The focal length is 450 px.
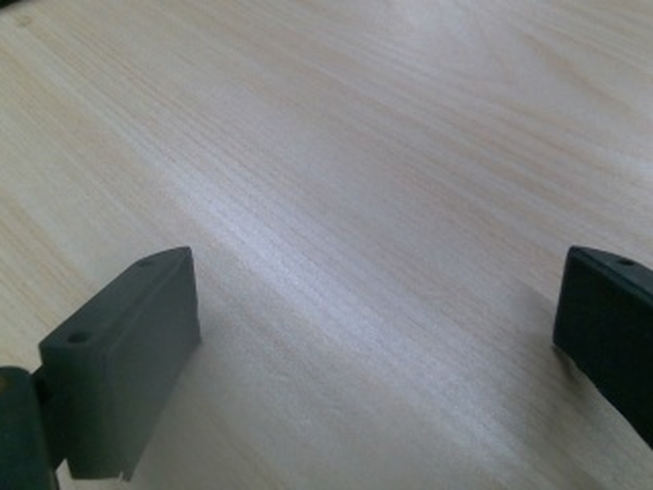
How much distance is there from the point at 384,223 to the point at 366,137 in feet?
0.097

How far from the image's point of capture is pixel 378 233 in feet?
0.376

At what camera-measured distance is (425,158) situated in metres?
0.126

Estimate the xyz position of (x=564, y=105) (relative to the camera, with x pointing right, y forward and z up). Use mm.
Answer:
(73, 135, 43)

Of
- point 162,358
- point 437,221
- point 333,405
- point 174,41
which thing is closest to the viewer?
point 162,358

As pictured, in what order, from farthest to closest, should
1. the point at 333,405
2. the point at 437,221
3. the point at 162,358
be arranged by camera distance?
the point at 437,221
the point at 333,405
the point at 162,358

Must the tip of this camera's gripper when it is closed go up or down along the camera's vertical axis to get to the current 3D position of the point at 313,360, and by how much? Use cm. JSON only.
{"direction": "down", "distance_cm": 1.9}

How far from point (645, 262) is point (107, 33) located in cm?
18.2

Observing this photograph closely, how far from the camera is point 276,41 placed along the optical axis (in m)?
0.152

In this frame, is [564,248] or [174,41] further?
[174,41]

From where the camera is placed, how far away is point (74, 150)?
0.430ft

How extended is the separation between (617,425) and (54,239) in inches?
5.51

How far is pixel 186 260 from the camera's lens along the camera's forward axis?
8.4 cm

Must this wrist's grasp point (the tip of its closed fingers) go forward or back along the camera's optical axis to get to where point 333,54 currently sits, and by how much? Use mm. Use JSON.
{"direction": "forward", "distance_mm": 36}

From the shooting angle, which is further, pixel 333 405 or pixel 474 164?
pixel 474 164

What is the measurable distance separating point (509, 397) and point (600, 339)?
0.026 meters

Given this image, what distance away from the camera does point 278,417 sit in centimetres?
9.4

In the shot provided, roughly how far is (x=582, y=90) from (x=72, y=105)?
0.161 metres

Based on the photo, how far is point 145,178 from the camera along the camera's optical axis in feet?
0.411

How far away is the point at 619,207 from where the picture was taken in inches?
4.59

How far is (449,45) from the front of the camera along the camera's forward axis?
0.149m

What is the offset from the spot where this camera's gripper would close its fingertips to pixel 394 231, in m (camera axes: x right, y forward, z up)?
(0.006, 0.003, 0.010)

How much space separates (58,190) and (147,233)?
31 millimetres

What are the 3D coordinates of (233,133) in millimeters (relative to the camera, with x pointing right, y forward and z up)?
(-28, 132, 33)

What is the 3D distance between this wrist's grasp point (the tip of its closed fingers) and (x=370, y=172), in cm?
2.9

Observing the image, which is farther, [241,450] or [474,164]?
[474,164]

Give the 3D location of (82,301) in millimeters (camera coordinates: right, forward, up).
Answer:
(-59, 108, -14)
